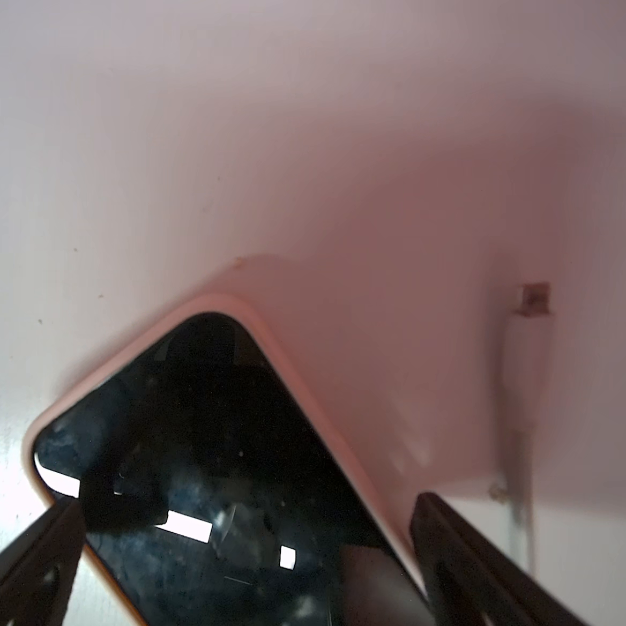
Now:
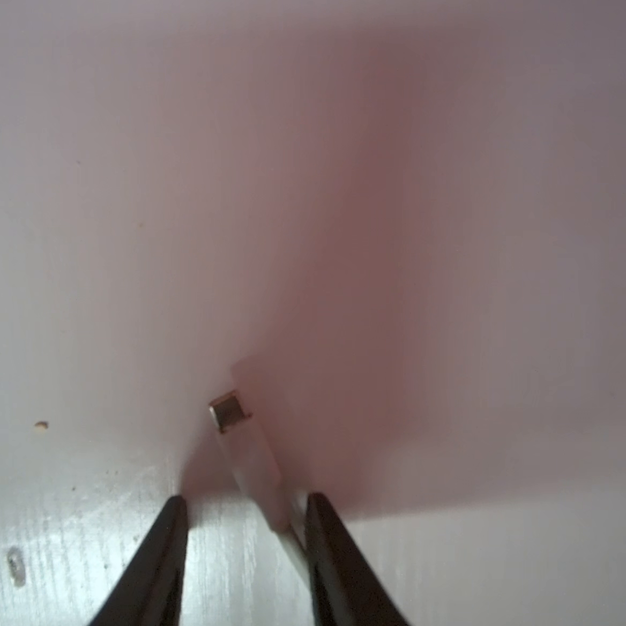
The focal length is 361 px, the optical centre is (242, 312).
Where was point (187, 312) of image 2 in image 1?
[443, 191]
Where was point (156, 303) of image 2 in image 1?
[417, 172]
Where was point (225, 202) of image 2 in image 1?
[521, 88]
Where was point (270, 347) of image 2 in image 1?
[512, 251]
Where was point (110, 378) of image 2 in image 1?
[346, 236]
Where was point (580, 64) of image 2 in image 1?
out of view
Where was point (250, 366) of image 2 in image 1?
[484, 265]
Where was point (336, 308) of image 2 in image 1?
[591, 231]
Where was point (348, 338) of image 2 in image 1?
[592, 265]
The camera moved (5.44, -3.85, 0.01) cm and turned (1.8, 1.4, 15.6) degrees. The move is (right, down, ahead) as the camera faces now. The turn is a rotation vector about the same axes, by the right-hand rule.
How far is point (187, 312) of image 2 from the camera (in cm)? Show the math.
In image 1: (443, 191)
Lens distortion: small, but non-square pixels can throw off triangulation
Depth ~ 9.4 cm
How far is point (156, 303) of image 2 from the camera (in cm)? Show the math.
In image 1: (417, 172)
Lens distortion: small, but non-square pixels can throw off triangulation
Depth ~ 9.4 cm
